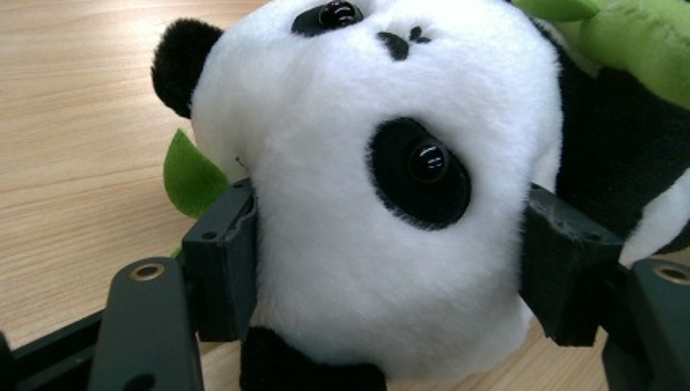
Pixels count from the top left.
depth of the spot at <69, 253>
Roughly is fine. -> 13 centimetres
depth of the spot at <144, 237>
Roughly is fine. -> 14 centimetres
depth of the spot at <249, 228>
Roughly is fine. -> 8 centimetres
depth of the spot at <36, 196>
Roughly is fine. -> 14 centimetres
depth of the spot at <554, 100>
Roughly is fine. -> 8 centimetres
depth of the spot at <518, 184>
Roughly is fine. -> 7 centimetres
